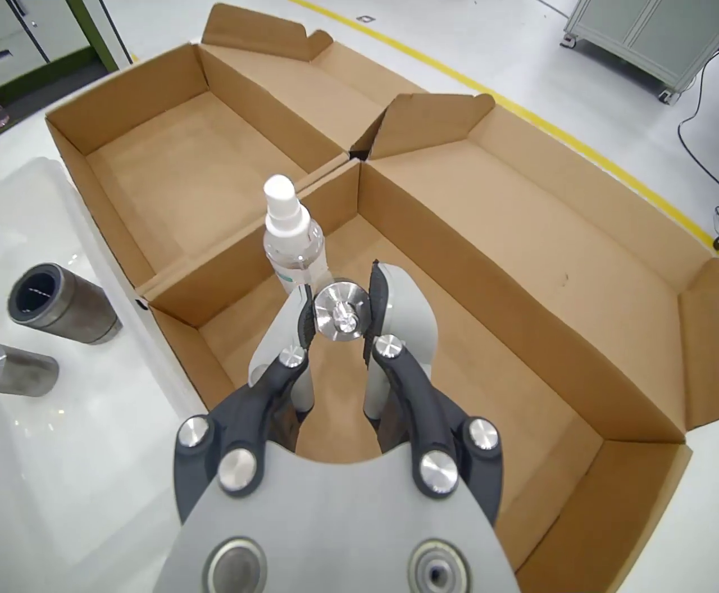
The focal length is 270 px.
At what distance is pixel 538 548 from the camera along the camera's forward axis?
0.173 m

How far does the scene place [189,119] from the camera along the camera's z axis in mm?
361

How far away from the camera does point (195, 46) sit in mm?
339

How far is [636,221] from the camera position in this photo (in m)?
0.275

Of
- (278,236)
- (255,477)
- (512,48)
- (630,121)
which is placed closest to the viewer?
(255,477)

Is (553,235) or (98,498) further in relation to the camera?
(553,235)

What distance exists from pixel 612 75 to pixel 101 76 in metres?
2.608

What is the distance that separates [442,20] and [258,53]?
6.846ft

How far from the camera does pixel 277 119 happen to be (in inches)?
11.78

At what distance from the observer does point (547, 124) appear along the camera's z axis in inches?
48.81

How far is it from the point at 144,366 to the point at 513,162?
462mm

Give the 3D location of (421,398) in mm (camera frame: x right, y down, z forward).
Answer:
(19, 32, 74)

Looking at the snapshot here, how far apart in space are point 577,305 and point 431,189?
0.150m

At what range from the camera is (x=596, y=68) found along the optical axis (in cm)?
150.2

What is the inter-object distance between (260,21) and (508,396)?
1.871 feet

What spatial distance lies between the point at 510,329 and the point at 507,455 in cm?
9.9

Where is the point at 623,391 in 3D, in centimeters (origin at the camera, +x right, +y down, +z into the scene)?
(18.7, 7.3, 16.8)

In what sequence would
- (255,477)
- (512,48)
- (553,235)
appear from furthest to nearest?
(512,48)
(553,235)
(255,477)

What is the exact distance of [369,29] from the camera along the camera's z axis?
161.4 centimetres

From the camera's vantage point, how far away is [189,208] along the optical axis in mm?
298

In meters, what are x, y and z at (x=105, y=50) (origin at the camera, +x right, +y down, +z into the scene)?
(-0.650, -0.620, 0.623)

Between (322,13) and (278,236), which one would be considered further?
(322,13)
